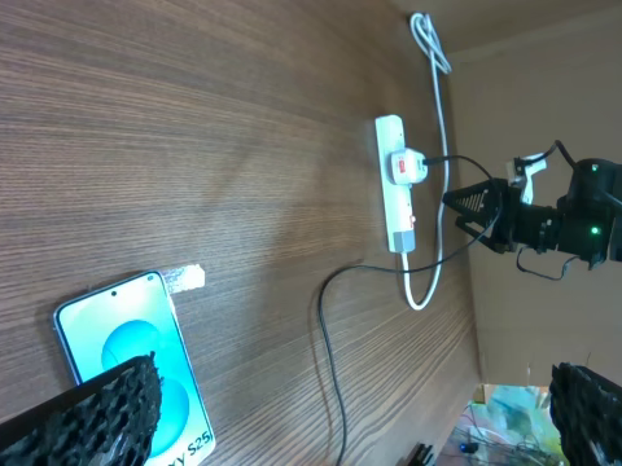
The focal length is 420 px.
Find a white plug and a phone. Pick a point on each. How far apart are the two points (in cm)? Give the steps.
White plug: at (408, 168), depth ≈ 58.8 cm
Phone: at (118, 325), depth ≈ 26.2 cm
Offset across the image ≈ 26.2 cm
Depth offset = 58.8 − 26.2 = 32.6 cm
Total distance = √(offset across the image² + depth offset²) = √(26.2² + 32.6²) = 41.8 cm
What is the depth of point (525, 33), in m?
0.884
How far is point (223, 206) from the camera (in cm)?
35.5
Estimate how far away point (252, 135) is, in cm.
39.2
